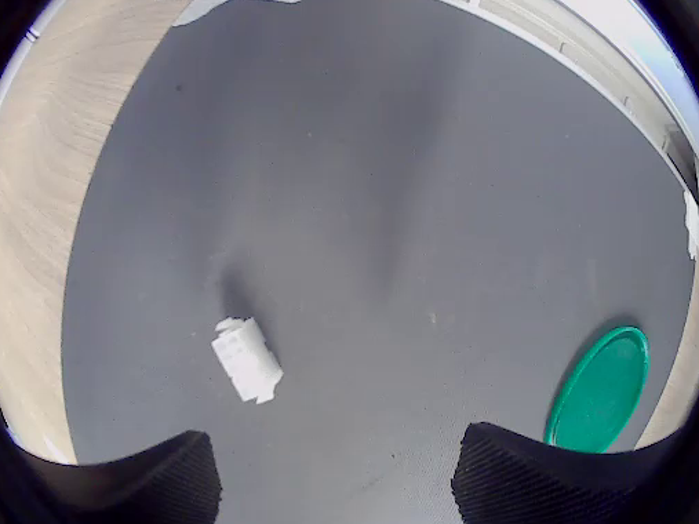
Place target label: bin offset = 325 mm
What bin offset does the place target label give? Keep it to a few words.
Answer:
325 mm
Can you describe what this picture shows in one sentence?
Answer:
A wrist or gripper camera looks down at a grey surface holding a small white blocky piece and a round green lid-like object, with two dark gripper fingers at the bottom edge.
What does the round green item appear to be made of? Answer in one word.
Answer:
Plastic
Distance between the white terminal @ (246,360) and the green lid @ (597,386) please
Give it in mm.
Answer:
~163 mm
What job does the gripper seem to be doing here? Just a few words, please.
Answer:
Probably picking up a small part
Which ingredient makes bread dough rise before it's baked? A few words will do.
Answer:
Yeast, usually
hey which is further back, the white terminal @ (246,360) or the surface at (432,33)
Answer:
The surface at (432,33)
